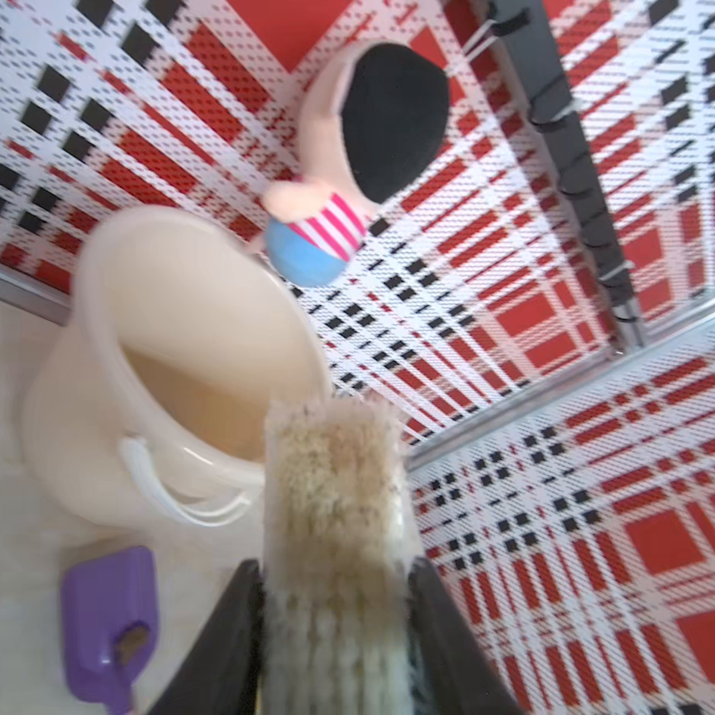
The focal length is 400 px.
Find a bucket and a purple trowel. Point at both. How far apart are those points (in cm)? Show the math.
Bucket: pixel (52, 432), depth ≈ 28.5 cm
Purple trowel: pixel (111, 607), depth ≈ 30.6 cm
Offset across the image ≈ 13.2 cm
Depth offset = 30.6 − 28.5 = 2.1 cm
Distance = √(offset across the image² + depth offset²) = √(13.2² + 2.1²) = 13.4 cm
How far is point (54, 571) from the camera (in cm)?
30.1
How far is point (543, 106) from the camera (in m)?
0.319
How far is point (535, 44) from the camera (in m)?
0.286
